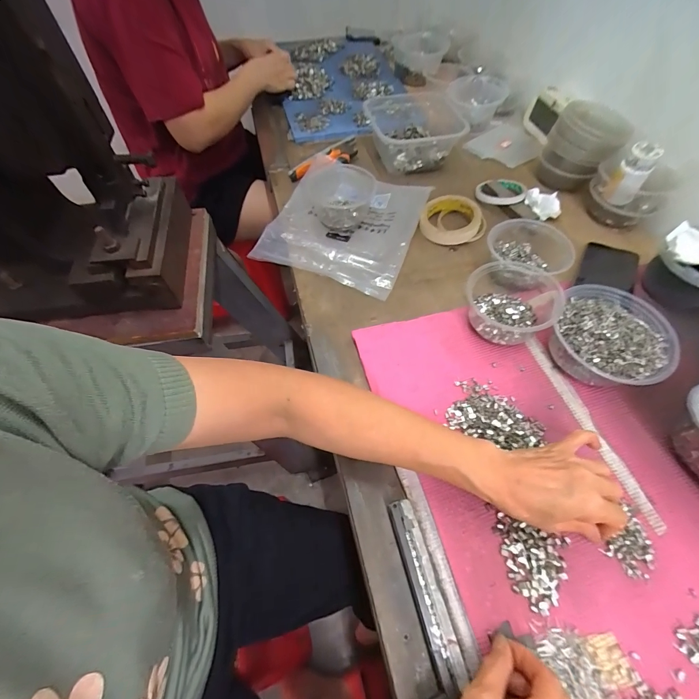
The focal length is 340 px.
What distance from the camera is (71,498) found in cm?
19.9

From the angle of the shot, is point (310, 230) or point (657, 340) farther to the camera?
point (310, 230)

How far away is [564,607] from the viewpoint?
30.7 cm

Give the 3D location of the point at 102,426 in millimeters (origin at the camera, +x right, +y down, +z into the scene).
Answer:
(-154, 48, 213)

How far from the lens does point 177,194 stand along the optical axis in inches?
23.46

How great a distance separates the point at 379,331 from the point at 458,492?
8.62 inches

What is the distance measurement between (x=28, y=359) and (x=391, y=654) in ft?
1.18

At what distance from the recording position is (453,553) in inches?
13.07

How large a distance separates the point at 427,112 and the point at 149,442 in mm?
816

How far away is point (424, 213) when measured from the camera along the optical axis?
563mm

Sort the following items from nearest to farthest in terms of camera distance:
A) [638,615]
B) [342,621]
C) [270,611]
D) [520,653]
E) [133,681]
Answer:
[133,681] < [520,653] < [638,615] < [270,611] < [342,621]

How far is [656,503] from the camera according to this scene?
0.35 meters

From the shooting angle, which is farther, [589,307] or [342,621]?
[342,621]

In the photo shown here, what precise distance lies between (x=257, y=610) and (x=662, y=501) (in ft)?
1.69

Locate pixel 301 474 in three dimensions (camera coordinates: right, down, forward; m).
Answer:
(-0.147, 0.383, 1.043)

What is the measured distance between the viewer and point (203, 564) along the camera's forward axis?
15.69 inches

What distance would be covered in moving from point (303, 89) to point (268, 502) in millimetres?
868

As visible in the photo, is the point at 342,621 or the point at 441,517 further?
the point at 342,621

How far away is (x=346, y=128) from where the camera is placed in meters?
0.73

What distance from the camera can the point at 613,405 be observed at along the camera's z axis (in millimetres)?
409

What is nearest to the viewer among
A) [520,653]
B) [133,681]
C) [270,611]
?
[133,681]

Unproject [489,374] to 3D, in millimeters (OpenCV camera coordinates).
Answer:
(177, 32, 431)

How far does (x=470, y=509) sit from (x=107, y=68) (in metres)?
0.97
